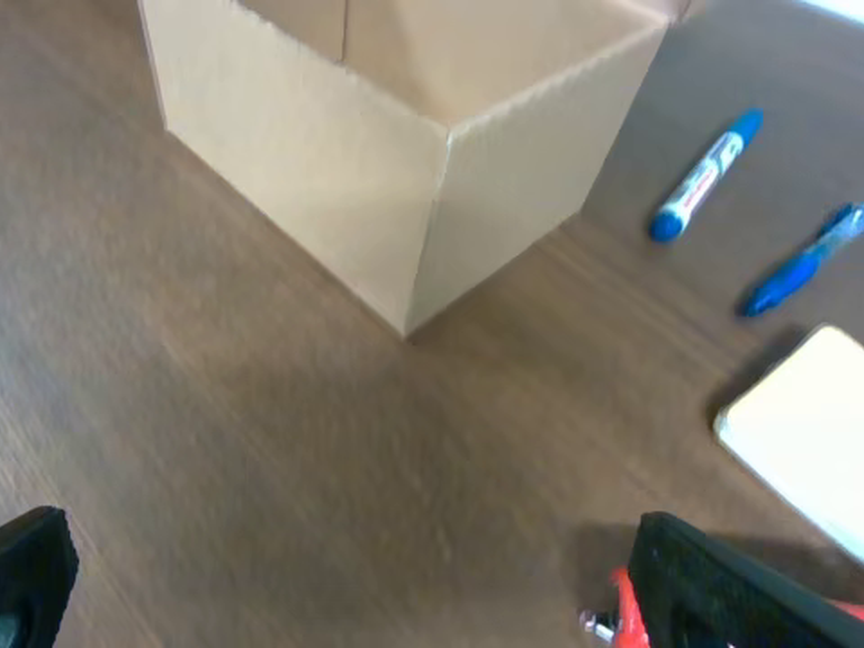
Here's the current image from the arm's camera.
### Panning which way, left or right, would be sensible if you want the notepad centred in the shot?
right

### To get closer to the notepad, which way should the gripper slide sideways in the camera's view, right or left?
right

